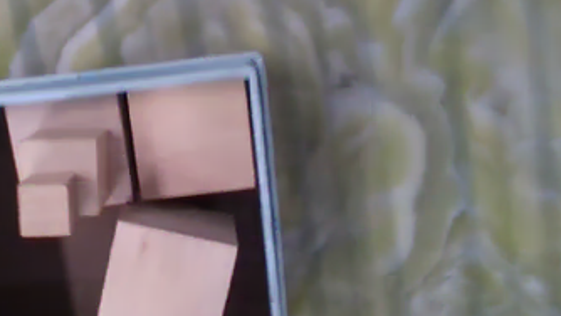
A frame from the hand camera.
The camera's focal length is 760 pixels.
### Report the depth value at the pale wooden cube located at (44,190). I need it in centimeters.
27.6 cm

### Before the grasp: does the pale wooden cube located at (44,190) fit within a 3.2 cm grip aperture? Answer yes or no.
Yes

